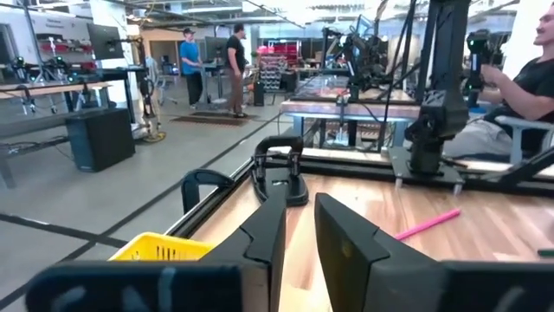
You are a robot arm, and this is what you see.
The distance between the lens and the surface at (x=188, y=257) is 30 centimetres.
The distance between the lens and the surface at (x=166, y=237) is 31 centimetres.
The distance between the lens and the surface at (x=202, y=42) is 510 centimetres.
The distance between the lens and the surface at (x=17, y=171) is 288 centimetres.
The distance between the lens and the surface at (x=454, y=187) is 53 centimetres.
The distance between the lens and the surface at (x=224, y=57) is 515 centimetres.
